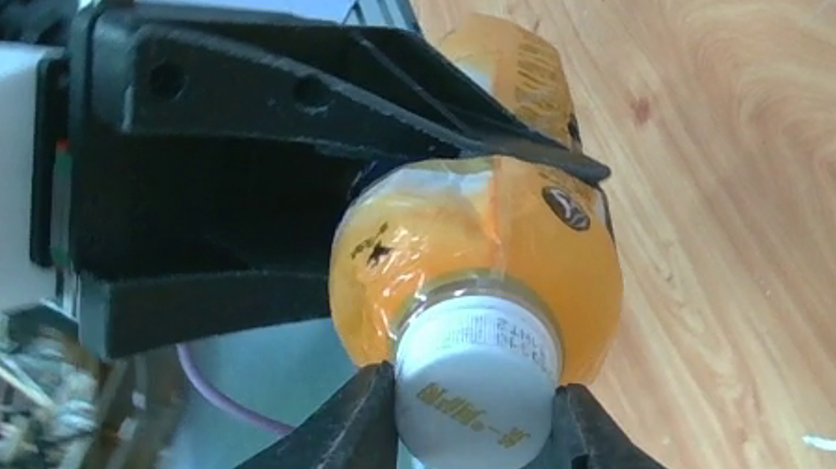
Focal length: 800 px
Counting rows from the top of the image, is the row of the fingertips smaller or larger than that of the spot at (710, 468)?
smaller
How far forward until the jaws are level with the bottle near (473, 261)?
21 mm
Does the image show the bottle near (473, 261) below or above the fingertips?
above
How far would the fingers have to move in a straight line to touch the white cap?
16 mm
